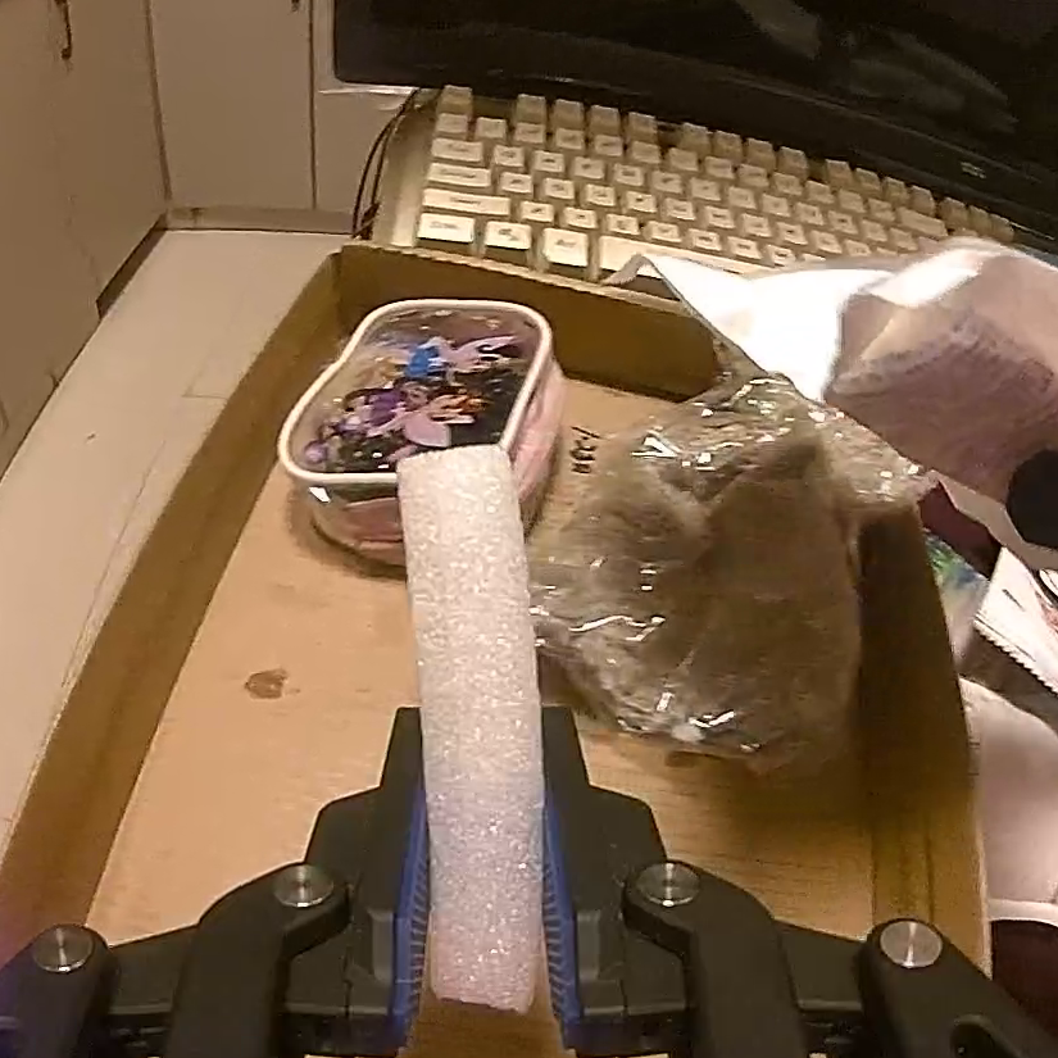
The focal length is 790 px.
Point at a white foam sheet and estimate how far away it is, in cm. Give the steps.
Location: (472, 702)
Opposite edges: (423, 734), (542, 727)
Apparent size = sqrt((542 - 423)^2 + (734 - 727)^2) = 119 px
Physical size: about 1.5 cm
Depth = focal length * physical size / apparent size = 790 * 1.5 / 119 = 10.0 cm
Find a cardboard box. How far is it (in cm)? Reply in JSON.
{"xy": [181, 689], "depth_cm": 19.0}
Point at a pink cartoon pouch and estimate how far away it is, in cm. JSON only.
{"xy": [425, 419], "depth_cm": 21.9}
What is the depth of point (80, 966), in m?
0.062
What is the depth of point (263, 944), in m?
0.069
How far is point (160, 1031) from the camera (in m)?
0.062
